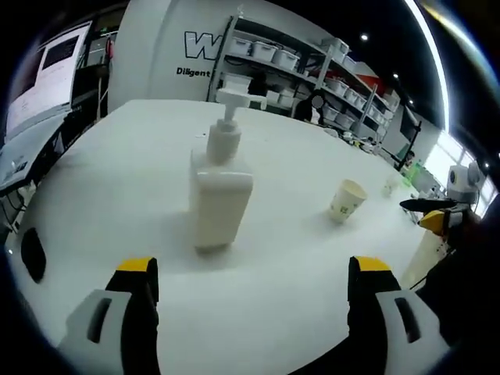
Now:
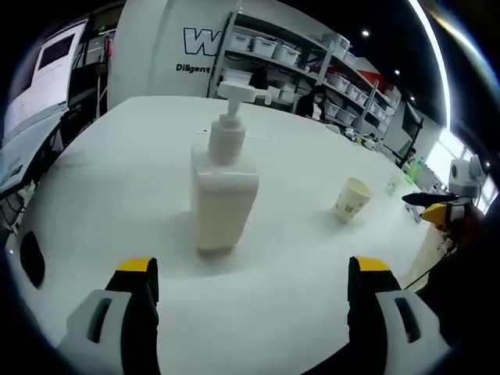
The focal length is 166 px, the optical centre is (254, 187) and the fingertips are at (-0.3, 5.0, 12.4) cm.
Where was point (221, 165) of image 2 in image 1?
[218, 166]
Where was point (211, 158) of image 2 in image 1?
[209, 160]
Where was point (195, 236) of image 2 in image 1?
[193, 234]
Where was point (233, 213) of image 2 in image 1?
[229, 212]
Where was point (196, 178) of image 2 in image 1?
[195, 179]
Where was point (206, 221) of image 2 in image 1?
[204, 218]
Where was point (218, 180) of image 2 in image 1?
[215, 180]
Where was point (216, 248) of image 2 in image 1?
[213, 245]
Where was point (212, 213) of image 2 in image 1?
[210, 210]
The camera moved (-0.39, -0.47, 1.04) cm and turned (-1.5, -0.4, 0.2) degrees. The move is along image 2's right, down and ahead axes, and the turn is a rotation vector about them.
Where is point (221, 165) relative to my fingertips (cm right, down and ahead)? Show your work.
Same point in image 1: (218, 166)
Lens distortion: small
Without the rotation = (218, 166) rotated by (1.5, 0.4, -0.2) degrees = (219, 162)
Shift in y = 162 − 165 = -3 px, too small to triangulate
Estimated depth ≈ 14.7 cm
Right of the camera = (x − centre x) × depth ÷ focal length = (221 − 254) × 14.7 ÷ 166 = -2.9 cm
Down from the camera = (y − centre y) × depth ÷ focal length = (165 − 187) × 14.7 ÷ 166 = -1.9 cm
Offset = (right, down, depth) − fingertips = (-2.9, -1.9, 14.7) − (-0.3, 5.0, 12.4) = (-2.6, -6.9, 2.3) cm
Would closing now pinch that exact spot? no
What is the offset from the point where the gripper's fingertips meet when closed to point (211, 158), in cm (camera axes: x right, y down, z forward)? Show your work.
Same point in image 1: (209, 160)
Lens distortion: small
Without the rotation = (209, 160) rotated by (1.5, 0.4, -0.2) degrees = (210, 156)
Shift in y = 156 − 158 = -2 px, too small to triangulate
Estimated depth ≈ 14.6 cm
Right of the camera = (x − centre x) × depth ÷ focal length = (211 − 254) × 14.6 ÷ 166 = -3.8 cm
Down from the camera = (y − centre y) × depth ÷ focal length = (158 − 187) × 14.6 ÷ 166 = -2.6 cm
Offset = (right, down, depth) − fingertips = (-3.8, -2.6, 14.6) − (-0.3, 5.0, 12.4) = (-3.5, -7.6, 2.2) cm
Would closing now pinch that exact spot? no
